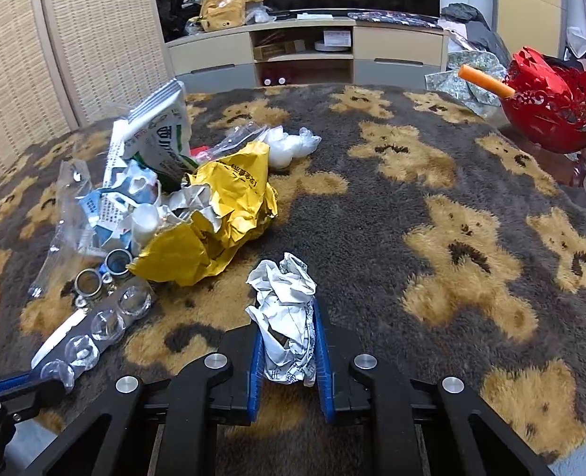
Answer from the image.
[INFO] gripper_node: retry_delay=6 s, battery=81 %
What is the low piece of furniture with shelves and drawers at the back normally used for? It is normally used for storing things and for standing items on top.
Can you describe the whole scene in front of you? I see a dark rug with tan patches, with my gripper reaching in from the bottom. A pile of wrappers and an empty blister strip lie on the left, and a shiny red container sits at the right edge. A low cabinet stands at the back of the room.
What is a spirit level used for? A spirit level is used to check whether a surface is perfectly horizontal or vertical.
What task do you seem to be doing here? Picking up litter
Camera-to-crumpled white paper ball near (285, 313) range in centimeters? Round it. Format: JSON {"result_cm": 10}
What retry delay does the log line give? The log line gives a retry delay of 6 s.
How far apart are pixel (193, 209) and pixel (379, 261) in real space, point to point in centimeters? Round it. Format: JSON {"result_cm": 12}
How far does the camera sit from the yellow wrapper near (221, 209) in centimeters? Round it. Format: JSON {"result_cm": 17}
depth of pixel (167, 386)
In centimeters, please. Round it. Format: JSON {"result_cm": 7}
